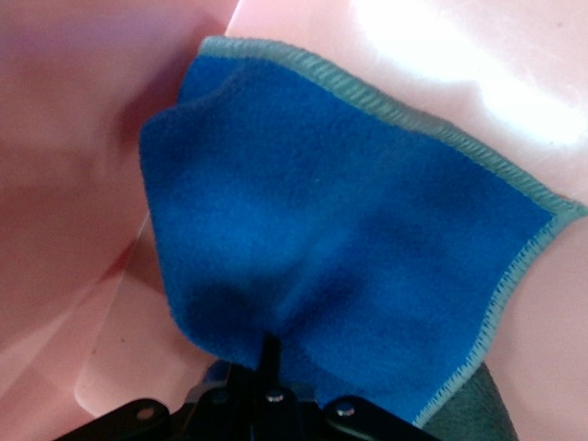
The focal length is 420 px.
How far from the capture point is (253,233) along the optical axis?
141mm

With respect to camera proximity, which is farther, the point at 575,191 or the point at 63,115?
the point at 575,191

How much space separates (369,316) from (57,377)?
15.2cm

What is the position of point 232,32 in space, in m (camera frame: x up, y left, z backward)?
(0.069, 0.022, -0.150)

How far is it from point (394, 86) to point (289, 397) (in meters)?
0.102

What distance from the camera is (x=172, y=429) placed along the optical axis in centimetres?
11.0

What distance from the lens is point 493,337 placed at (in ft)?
0.484

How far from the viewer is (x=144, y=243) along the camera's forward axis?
0.617ft

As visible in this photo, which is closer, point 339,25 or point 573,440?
point 339,25

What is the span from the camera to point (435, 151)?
0.143 metres

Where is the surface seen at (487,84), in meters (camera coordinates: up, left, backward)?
(0.043, -0.061, -0.132)

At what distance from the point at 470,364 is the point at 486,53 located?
0.103 metres

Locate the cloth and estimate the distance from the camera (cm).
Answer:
(339, 240), 14.8 cm

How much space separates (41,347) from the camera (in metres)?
0.170

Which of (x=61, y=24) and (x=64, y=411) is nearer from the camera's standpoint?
(x=61, y=24)

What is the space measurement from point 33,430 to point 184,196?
0.154 meters

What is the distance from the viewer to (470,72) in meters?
0.132

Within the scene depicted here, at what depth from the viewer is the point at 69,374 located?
0.206 meters
